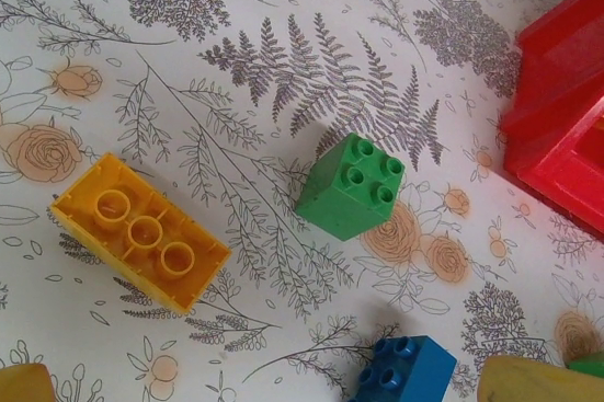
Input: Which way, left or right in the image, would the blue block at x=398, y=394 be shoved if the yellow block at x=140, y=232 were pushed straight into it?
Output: right
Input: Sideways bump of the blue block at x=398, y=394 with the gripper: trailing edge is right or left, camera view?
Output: left
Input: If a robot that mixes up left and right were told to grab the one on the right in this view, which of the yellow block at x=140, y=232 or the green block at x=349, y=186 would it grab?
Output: the yellow block
